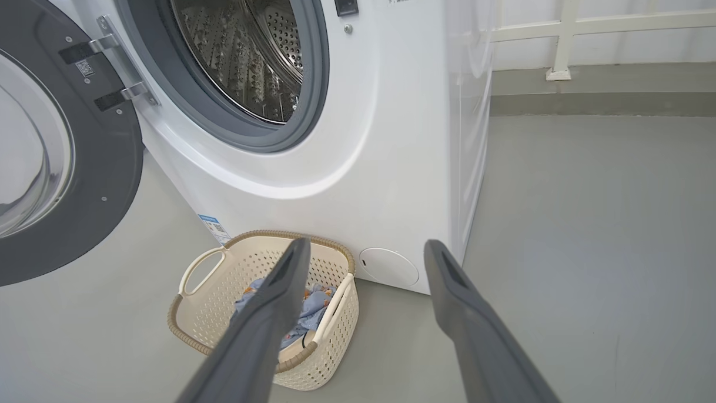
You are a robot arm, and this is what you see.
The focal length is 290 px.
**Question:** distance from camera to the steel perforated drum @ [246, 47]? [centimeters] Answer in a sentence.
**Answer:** Relative to the camera, the steel perforated drum @ [246, 47] sits at a depth of 55.6 centimeters.

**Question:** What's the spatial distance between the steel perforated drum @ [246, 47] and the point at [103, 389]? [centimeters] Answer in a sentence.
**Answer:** A straight line from the steel perforated drum @ [246, 47] to the point at [103, 389] would be 69.1 centimeters long.

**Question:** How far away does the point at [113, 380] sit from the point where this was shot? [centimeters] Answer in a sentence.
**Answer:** The range from the camera to the point at [113, 380] is 52.1 centimeters.

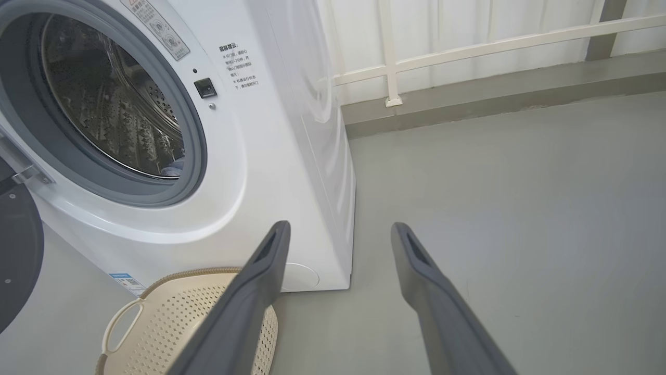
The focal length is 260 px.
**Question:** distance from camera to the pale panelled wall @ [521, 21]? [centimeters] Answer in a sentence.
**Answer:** Relative to the camera, the pale panelled wall @ [521, 21] sits at a depth of 90.3 centimeters.

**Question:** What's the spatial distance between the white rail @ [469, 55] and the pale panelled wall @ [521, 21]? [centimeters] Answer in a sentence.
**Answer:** A straight line from the white rail @ [469, 55] to the pale panelled wall @ [521, 21] would be 19.9 centimeters long.

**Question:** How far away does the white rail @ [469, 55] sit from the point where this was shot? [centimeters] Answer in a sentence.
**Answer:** The range from the camera to the white rail @ [469, 55] is 98.0 centimeters.

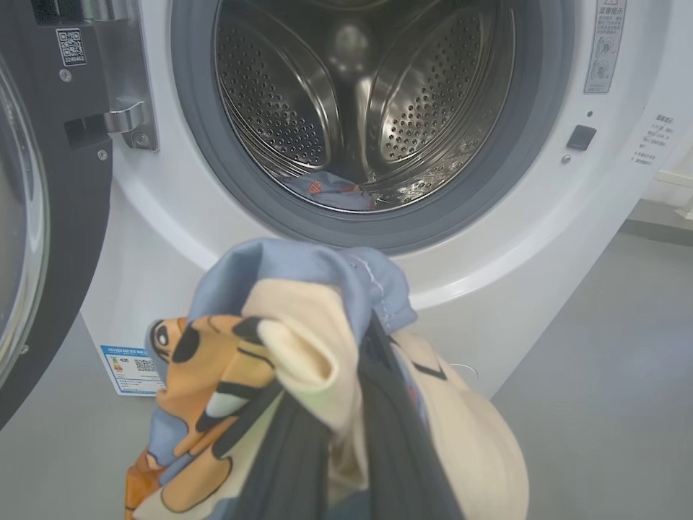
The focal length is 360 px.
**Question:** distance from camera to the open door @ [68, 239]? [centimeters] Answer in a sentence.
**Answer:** Relative to the camera, the open door @ [68, 239] sits at a depth of 24.2 centimeters.

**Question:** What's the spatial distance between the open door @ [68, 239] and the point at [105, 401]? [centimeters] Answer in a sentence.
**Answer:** A straight line from the open door @ [68, 239] to the point at [105, 401] would be 37.5 centimeters long.

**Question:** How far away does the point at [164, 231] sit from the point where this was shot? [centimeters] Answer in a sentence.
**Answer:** The range from the camera to the point at [164, 231] is 34.1 centimeters.

